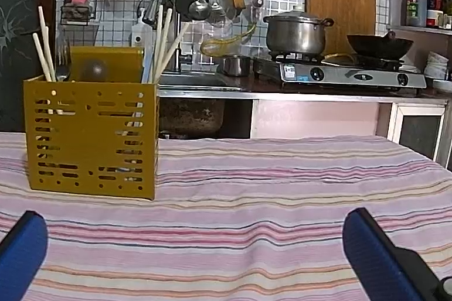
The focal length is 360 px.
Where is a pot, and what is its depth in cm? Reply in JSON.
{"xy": [294, 31], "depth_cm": 132.8}
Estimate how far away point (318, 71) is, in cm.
126.0
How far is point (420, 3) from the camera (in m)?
1.588
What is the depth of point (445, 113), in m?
1.285
